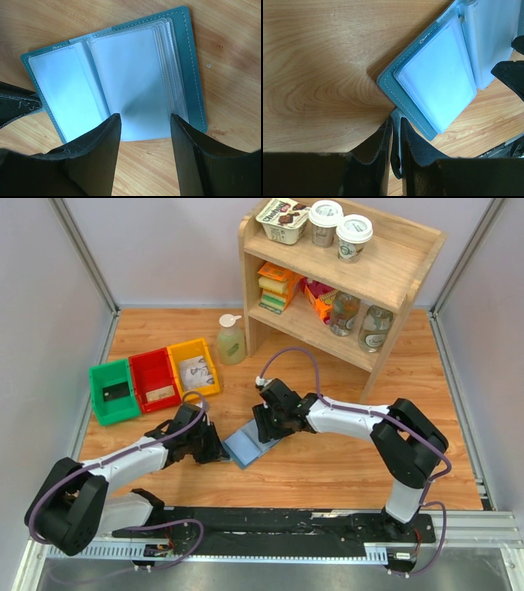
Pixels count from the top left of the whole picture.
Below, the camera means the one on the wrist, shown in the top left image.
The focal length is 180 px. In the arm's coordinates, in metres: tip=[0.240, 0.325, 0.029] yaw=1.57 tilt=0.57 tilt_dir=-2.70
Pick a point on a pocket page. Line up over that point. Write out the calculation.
Pocket page: pixel (130, 78)
Where the gripper would land: (141, 115)
Offset right in the picture ≈ -0.007 m
Offset up in the picture ≈ 0.033 m
Picture right, in the arm's axes = (cos(yaw), sin(yaw)) = (cos(1.57), sin(1.57)) = (0.001, 1.000)
Picture up, in the arm's axes = (-sin(yaw), cos(yaw)) = (-1.000, 0.001)
Move = offset right * picture right + offset up * picture up = -0.007 * (0.001, 1.000) + 0.033 * (-1.000, 0.001) = (-0.033, -0.007) m
Goal = tip + move = (0.240, 0.325) + (-0.033, -0.007) = (0.207, 0.318) m
Distance to move = sqrt((-0.033)^2 + (-0.007)^2) = 0.034 m
Already lined up (within 0.02 m)? 0.034 >= 0.02, so no
